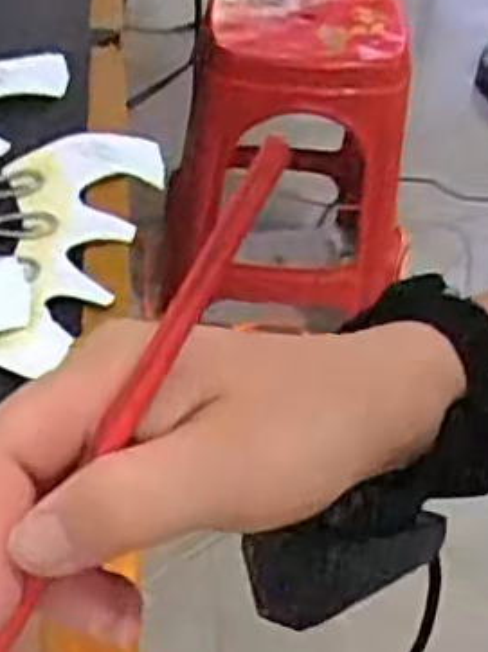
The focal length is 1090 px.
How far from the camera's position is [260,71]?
1568mm

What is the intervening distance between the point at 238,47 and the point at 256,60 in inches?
1.42

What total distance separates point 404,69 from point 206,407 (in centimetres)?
138.2

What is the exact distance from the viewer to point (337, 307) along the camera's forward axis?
67.20 inches

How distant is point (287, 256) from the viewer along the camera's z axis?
174.2 centimetres

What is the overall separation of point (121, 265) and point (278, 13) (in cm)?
114.5

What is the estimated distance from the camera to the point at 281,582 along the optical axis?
319mm

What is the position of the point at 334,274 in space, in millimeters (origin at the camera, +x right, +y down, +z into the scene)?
(131, -75, 1679)

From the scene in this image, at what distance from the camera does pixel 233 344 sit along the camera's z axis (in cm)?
26.0

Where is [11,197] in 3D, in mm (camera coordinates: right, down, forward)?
(-123, -68, 575)

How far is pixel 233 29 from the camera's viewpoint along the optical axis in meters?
1.596

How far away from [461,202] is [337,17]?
48.0 centimetres

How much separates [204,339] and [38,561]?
0.064 m

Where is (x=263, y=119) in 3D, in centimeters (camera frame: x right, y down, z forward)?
(2.4, -29.1, 160.2)

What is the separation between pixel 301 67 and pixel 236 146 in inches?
6.05

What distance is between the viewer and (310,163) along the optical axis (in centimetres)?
194.1

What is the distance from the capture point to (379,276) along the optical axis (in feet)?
5.676

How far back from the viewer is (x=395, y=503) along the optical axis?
1.013ft
